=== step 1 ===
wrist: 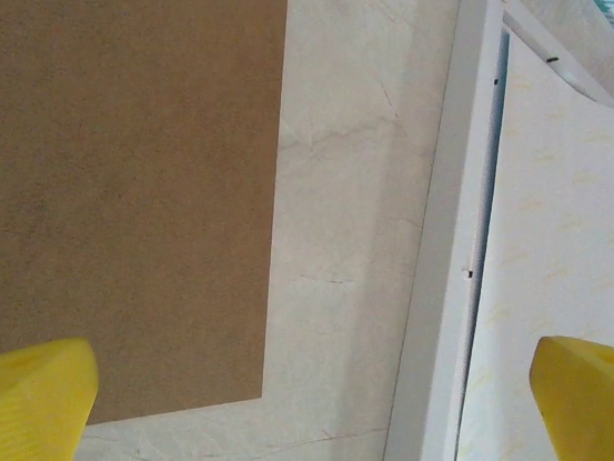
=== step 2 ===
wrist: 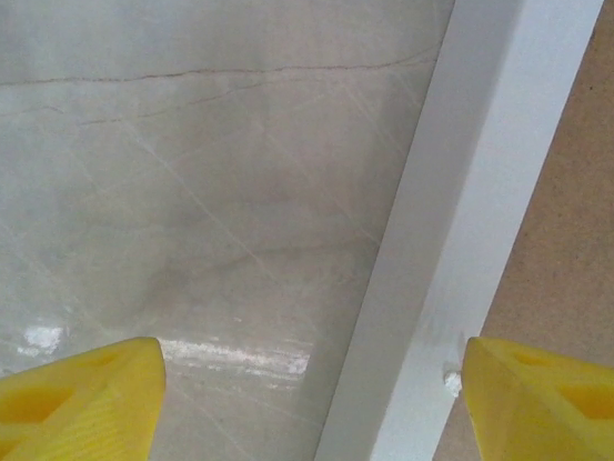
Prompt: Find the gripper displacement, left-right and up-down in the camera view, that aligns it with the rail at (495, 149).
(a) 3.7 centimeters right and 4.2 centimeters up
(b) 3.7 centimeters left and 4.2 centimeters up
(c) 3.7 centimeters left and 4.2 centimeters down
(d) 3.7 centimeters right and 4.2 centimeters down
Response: a

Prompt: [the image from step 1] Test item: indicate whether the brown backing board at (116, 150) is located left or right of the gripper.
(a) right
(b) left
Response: b

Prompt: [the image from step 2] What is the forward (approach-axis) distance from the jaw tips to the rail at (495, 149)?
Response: 1.5 centimeters

